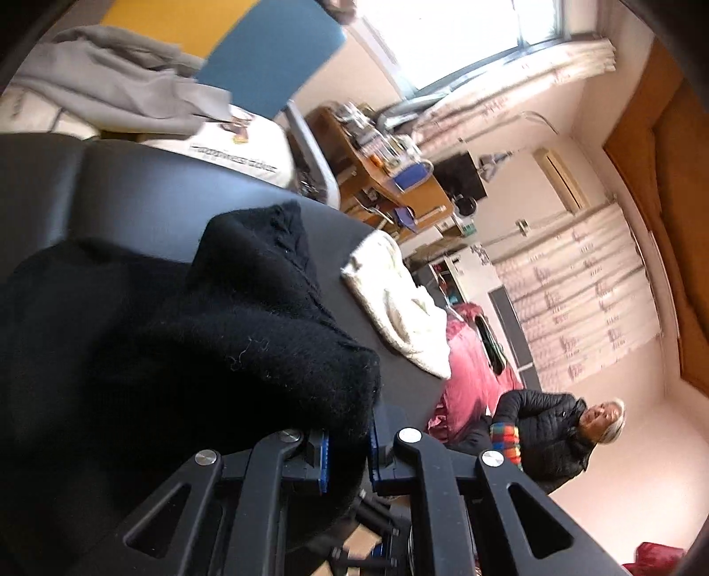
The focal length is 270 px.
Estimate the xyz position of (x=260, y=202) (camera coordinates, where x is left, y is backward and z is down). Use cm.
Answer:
(14.5, -40.9, -17.5)

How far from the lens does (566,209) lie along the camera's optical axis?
7.127ft

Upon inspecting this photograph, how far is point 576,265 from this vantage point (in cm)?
217.1

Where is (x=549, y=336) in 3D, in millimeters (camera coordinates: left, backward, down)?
(-2199, -2398, 300)

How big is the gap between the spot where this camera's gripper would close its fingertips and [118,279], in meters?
0.228

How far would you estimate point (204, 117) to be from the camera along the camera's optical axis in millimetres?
451

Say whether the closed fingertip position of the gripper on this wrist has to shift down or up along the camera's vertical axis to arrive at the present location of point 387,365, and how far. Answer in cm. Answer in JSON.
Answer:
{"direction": "down", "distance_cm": 7.6}

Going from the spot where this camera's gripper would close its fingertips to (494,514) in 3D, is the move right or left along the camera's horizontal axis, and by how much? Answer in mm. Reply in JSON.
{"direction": "right", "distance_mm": 34}

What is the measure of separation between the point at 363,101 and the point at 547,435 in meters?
1.790

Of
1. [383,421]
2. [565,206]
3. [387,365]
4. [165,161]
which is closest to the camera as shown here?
[383,421]

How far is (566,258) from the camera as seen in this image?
7.305ft

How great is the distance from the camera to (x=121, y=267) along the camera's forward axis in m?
0.191

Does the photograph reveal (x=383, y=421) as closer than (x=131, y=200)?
Yes

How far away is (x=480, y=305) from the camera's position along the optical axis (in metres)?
2.610

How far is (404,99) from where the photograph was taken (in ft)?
4.031

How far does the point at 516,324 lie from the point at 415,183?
180.6cm

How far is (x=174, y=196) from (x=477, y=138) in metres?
2.079

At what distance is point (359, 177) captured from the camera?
1103mm

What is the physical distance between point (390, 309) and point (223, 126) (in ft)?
1.990

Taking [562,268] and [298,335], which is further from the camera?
[562,268]

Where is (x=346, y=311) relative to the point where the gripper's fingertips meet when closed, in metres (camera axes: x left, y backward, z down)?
(0.004, -0.356, -0.030)

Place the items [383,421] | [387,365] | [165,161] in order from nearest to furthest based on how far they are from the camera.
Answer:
1. [383,421]
2. [165,161]
3. [387,365]

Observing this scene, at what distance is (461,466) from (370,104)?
1.606 metres

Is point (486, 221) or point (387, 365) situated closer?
point (387, 365)

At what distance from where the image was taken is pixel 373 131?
3.668ft

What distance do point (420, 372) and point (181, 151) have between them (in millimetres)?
744

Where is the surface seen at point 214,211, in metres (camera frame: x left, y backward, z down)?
(0.179, -0.319, -0.131)
